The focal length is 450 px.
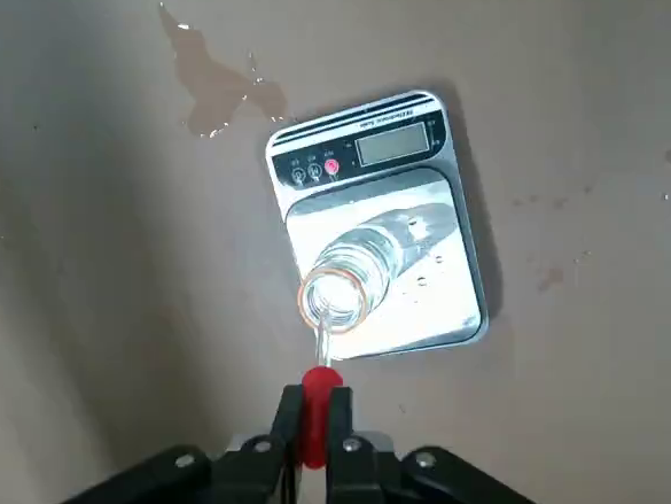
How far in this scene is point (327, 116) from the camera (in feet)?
1.147

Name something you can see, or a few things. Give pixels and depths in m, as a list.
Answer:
- red dropper [318, 406]: 0.143 m

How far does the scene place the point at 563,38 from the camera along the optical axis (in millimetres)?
310

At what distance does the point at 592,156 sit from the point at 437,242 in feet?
0.429

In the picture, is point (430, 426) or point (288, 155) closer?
point (288, 155)

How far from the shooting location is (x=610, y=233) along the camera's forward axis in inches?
13.14

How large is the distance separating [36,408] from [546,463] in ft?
1.884

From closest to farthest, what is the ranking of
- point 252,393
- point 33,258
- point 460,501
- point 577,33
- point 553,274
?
point 460,501 < point 577,33 < point 553,274 < point 252,393 < point 33,258

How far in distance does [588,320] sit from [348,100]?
0.265m

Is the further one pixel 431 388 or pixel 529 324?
pixel 431 388

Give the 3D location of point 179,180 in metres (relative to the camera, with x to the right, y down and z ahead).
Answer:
(-0.146, -0.066, 0.417)

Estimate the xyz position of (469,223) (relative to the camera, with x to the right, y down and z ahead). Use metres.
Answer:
(0.104, -0.022, 0.341)

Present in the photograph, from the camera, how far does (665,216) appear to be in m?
0.321

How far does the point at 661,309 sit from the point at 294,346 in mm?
310

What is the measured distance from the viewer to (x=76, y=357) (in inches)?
19.92

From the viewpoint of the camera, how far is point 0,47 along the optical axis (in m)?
0.431

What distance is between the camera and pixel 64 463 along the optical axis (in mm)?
555

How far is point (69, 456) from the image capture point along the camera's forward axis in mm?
550
